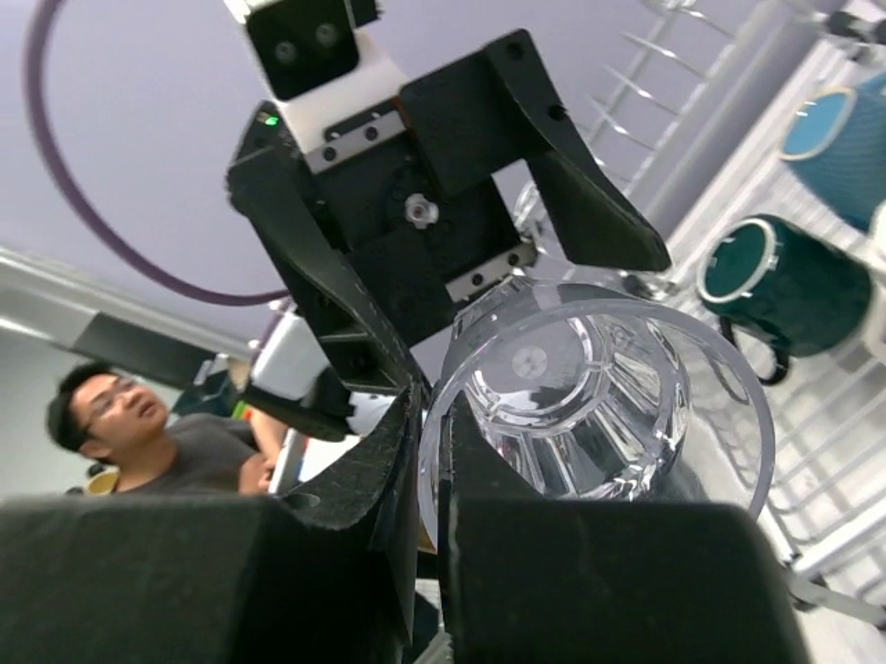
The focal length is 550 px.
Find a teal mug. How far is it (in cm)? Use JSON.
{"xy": [773, 282], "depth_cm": 37.0}
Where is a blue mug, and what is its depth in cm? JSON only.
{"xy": [835, 141], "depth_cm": 33.3}
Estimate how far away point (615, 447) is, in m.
0.18
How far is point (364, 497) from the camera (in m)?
0.07
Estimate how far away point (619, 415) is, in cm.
19.0
